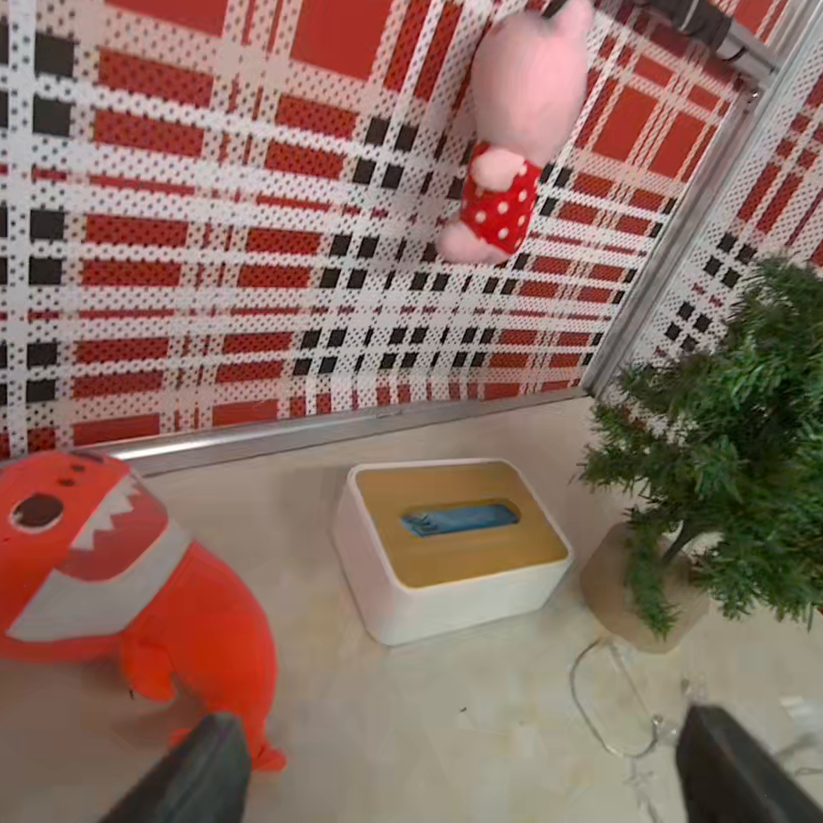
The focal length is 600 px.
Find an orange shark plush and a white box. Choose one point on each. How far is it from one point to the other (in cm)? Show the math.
Orange shark plush: pixel (69, 569), depth: about 31.1 cm
White box: pixel (425, 602), depth: about 43.3 cm
Offset across the image: about 18.6 cm
Depth offset = 43.3 - 31.1 = 12.2 cm
Straight-line distance = sqrt(offset across the image^2 + depth offset^2) = sqrt(18.6^2 + 12.2^2) = 22.2 cm
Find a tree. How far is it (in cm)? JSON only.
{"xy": [763, 439], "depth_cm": 46.2}
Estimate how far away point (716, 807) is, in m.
0.08
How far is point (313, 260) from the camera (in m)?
0.55
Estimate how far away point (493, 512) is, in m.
0.52
